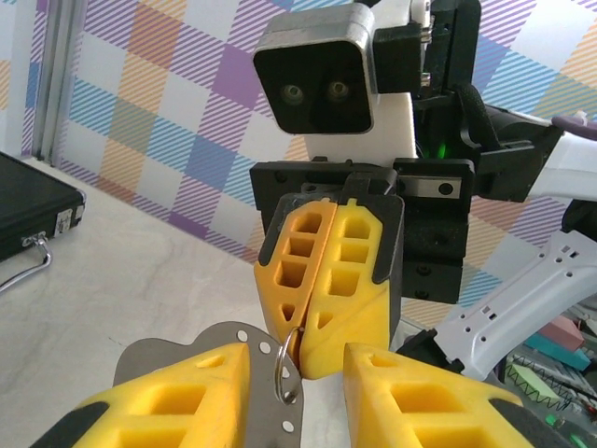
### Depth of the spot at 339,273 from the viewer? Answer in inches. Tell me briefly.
The camera sees the spot at 339,273 at a depth of 5.0 in.

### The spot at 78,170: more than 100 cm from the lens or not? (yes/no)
No.

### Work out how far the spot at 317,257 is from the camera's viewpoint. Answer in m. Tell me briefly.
The spot at 317,257 lies at roughly 0.132 m from the camera.

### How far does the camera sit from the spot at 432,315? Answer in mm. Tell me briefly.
Relative to the camera, the spot at 432,315 sits at a depth of 760 mm.

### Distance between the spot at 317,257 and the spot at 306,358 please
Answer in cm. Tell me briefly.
The distance separating the spot at 317,257 and the spot at 306,358 is roughly 3.6 cm.

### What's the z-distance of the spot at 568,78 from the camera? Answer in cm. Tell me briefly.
The camera is separated from the spot at 568,78 by 58.8 cm.

